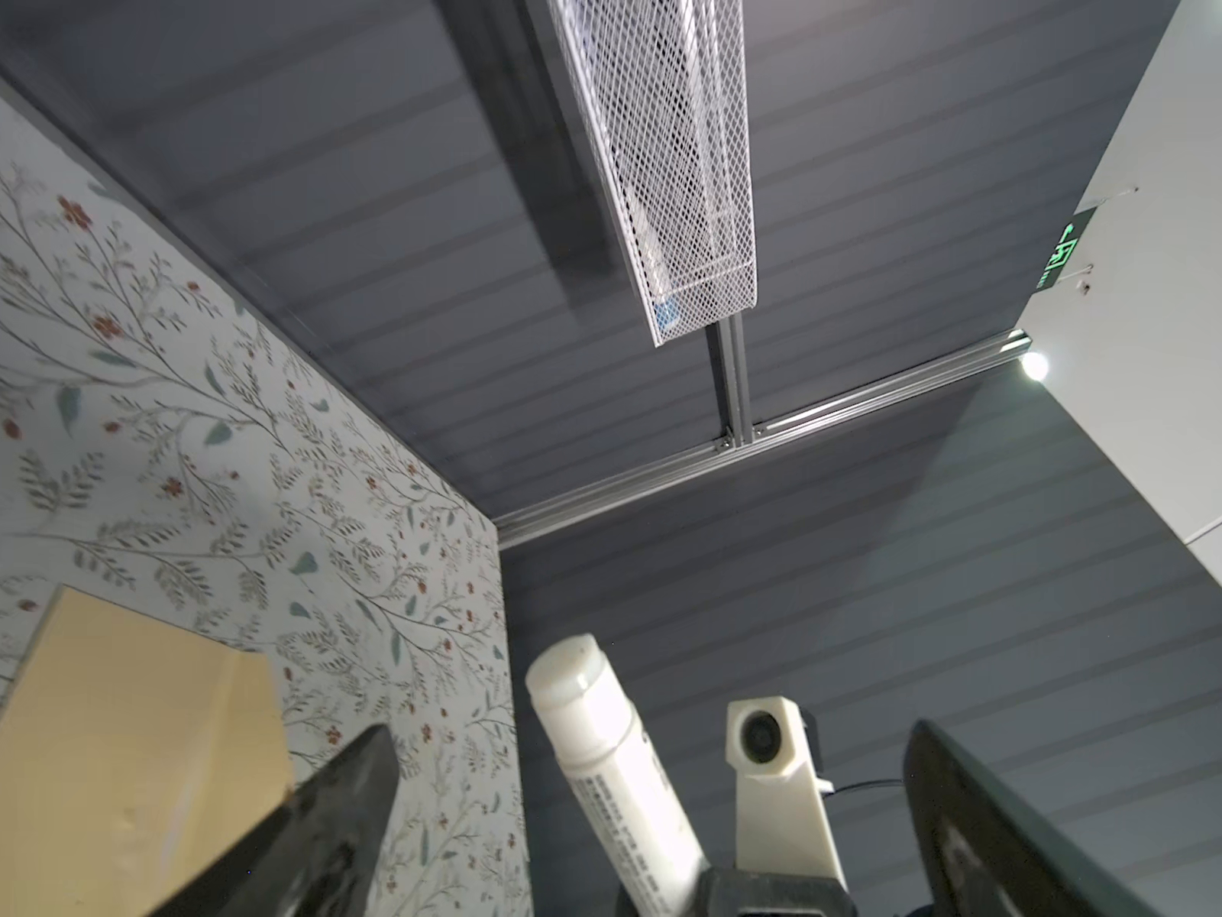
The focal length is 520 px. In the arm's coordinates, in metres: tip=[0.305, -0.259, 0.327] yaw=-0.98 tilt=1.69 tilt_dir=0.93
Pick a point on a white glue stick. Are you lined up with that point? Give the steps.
White glue stick: pixel (585, 711)
Going straight down, the gripper lands: left of the image
Error right in the image ~ 0.009 m
Error up in the image ~ 0.040 m
Image right, in the arm's axes = (cos(yaw), sin(yaw)) = (cos(-0.98), sin(-0.98)) = (0.557, -0.830)
Image up, in the arm's axes = (-sin(yaw), cos(yaw)) = (0.830, 0.557)
Move = error right * image right + error up * image up = 0.009 * (0.557, -0.830) + 0.040 * (0.830, 0.557) = (0.038, 0.015) m
Target = tip + move = (0.305, -0.259) + (0.038, 0.015) = (0.343, -0.244) m
Length of the move = sqrt(0.038**2 + 0.015**2) = 0.041 m
Lined up (within 0.02 m)? 0.041 >= 0.02, so no
